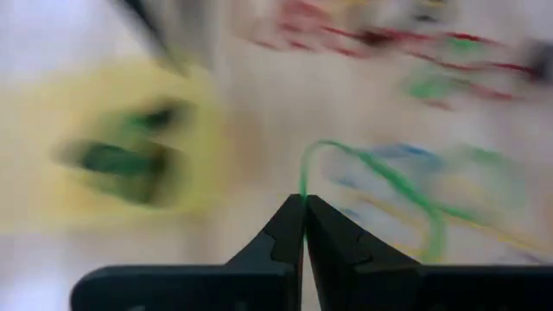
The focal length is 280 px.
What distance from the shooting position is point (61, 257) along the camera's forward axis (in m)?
0.243

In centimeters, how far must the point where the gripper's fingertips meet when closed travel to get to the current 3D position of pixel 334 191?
11.3

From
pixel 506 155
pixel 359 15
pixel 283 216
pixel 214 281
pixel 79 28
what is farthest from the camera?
pixel 79 28

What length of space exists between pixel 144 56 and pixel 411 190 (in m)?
0.300

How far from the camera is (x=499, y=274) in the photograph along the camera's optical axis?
3.5 cm

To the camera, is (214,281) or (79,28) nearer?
(214,281)

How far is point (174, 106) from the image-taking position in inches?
10.87

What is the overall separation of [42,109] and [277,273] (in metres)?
0.389

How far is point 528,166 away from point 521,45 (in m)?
0.106

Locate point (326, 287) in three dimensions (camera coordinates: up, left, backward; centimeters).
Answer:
(-3.5, -1.3, -7.6)

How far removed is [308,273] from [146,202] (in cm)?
15.2

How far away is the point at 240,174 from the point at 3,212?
23.6 cm

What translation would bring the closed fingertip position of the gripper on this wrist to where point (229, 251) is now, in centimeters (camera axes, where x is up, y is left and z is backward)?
(-5.4, 4.9, -10.8)

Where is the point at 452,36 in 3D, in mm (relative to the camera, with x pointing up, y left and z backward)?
(106, -152, -242)

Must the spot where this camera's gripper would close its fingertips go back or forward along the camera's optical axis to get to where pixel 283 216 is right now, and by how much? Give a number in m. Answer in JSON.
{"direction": "back", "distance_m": 0.025}

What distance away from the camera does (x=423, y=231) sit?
0.195 m

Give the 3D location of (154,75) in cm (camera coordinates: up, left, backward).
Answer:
(8.8, 13.2, -29.6)

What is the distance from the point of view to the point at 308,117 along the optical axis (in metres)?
0.244

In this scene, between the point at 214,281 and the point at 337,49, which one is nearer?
the point at 214,281

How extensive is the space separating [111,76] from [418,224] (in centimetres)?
33.4

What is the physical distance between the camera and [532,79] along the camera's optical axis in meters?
0.216

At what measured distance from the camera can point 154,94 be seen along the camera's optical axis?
0.938 ft

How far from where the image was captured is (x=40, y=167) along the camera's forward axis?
0.916ft

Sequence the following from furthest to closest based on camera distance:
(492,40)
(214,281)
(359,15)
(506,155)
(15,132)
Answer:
(15,132), (359,15), (492,40), (506,155), (214,281)

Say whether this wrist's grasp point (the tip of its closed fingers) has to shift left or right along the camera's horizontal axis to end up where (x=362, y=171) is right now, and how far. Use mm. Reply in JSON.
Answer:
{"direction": "right", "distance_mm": 55}

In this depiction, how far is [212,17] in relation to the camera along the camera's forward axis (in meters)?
0.309

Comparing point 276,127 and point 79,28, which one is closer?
point 276,127
